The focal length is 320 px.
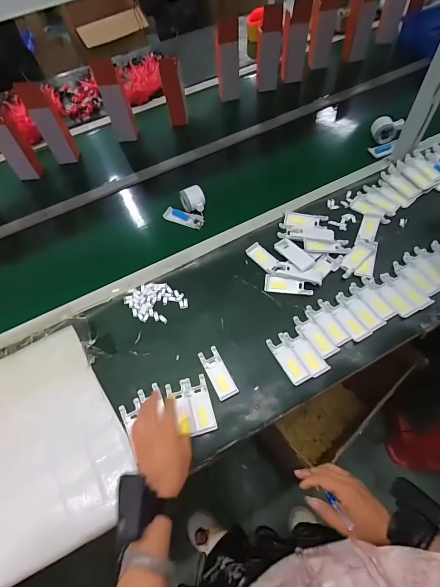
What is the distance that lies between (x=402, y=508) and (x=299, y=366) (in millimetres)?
258

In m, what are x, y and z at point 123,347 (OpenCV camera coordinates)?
(-0.204, 0.114, 0.672)

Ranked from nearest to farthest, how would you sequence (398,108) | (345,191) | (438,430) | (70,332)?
(70,332)
(345,191)
(438,430)
(398,108)

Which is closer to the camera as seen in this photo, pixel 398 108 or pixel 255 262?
pixel 255 262

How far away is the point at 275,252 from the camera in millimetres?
756

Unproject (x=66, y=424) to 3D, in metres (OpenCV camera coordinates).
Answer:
(-0.289, 0.246, 0.596)

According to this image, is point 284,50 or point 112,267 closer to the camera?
point 284,50

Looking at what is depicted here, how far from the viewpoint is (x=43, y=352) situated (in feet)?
2.216

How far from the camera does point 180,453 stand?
1.527ft

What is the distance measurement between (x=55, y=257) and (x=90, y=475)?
89.7 cm

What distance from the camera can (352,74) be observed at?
1.197 m

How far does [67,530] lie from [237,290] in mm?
530

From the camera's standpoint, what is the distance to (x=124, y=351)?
2.189 feet

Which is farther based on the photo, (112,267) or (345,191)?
(112,267)

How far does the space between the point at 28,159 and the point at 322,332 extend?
94.3 cm

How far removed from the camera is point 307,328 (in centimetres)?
66.2

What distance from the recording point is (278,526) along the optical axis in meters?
1.113

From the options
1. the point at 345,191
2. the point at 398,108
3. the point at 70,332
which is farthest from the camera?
the point at 398,108

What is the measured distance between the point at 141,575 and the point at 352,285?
60.8 cm

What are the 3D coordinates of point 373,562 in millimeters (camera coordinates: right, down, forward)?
(138, 241, 285)

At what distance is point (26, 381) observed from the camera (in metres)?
0.638

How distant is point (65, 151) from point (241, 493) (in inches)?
51.01

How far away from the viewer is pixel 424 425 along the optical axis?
103.6cm
